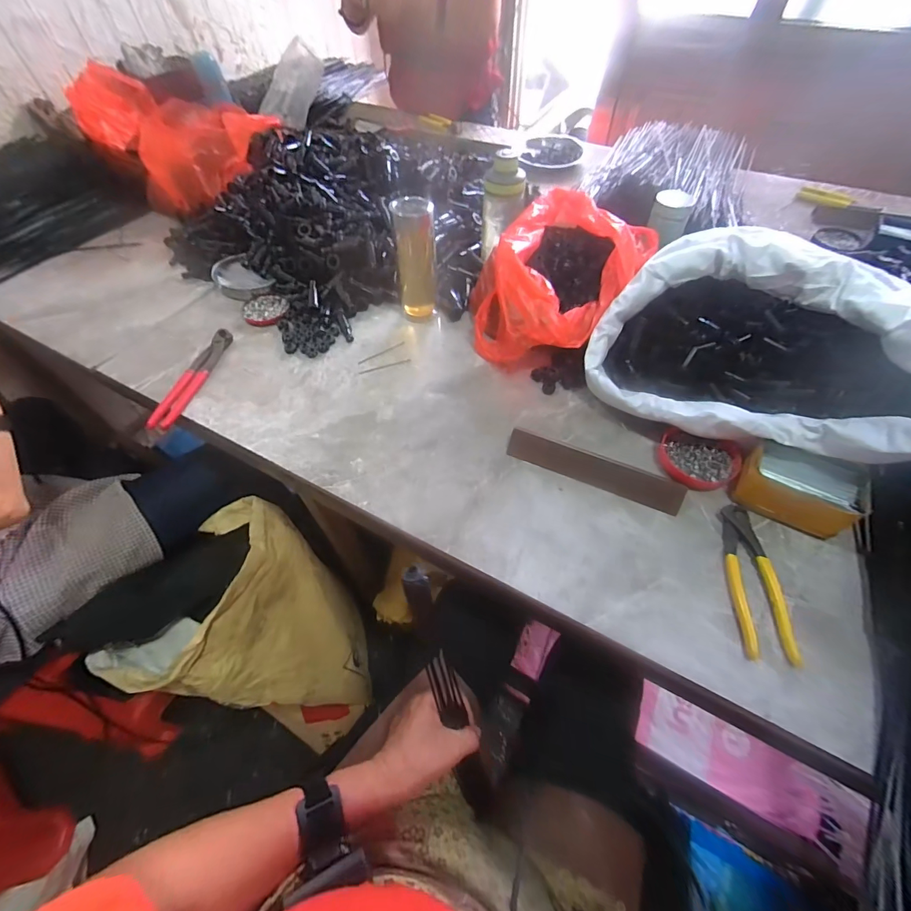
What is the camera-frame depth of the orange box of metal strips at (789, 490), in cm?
48.6
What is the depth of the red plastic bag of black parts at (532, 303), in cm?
65.9
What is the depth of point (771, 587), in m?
0.438
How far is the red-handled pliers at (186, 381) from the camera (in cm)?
64.0
